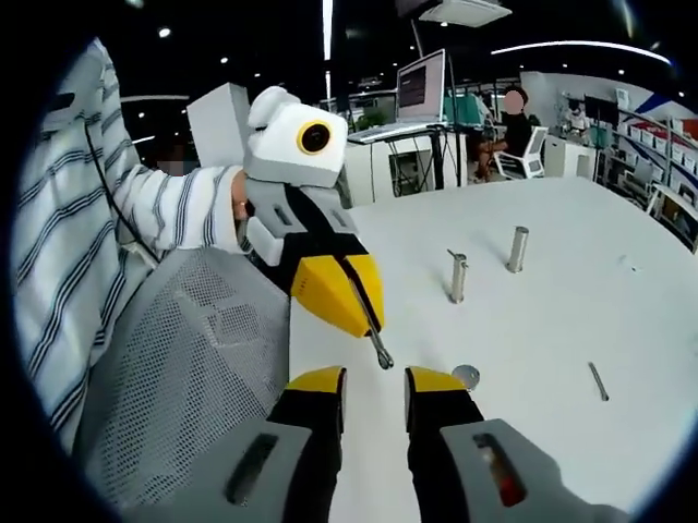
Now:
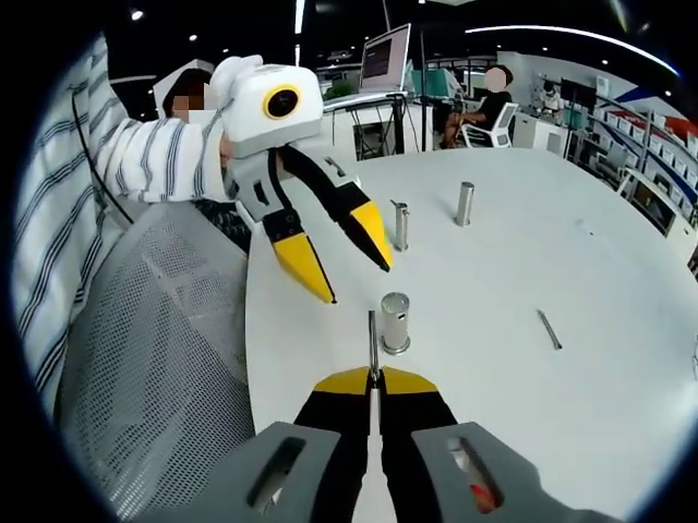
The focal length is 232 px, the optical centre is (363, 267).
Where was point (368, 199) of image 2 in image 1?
moved
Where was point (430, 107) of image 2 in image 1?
[463, 135]
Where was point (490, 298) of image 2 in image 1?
[543, 353]
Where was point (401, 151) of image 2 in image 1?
[441, 184]
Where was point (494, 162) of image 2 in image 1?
[537, 198]
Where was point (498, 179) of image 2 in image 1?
[543, 216]
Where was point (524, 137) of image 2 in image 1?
[554, 162]
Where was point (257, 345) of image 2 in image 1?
hidden
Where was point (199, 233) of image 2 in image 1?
[237, 273]
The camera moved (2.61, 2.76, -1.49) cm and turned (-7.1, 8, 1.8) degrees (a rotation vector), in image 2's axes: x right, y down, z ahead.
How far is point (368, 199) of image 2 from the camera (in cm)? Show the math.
In image 1: it moved, so can't triangulate
Depth: about 15.9 cm
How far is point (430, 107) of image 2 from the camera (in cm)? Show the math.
In image 1: (463, 135)
Lens distortion: too large to triangulate
Depth: about 166.0 cm
